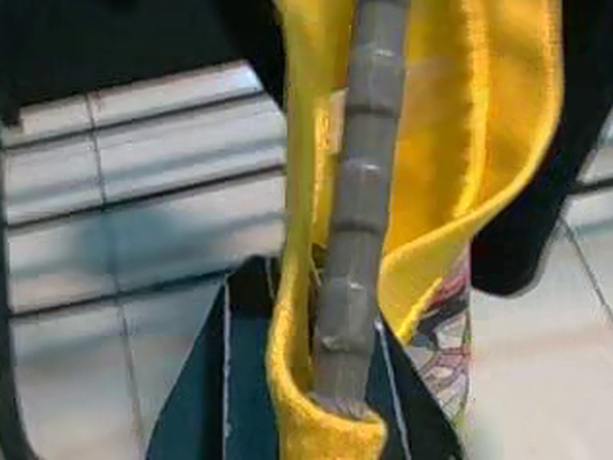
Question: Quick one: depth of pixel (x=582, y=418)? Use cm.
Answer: 90 centimeters.

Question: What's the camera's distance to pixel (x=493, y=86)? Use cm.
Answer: 14 centimeters.

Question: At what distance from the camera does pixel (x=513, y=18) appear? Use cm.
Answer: 13 centimeters.

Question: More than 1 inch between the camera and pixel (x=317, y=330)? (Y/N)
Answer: Y.

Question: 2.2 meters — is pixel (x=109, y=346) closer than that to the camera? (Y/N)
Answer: Y.

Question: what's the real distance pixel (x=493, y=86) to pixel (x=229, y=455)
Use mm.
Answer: 88 millimeters.

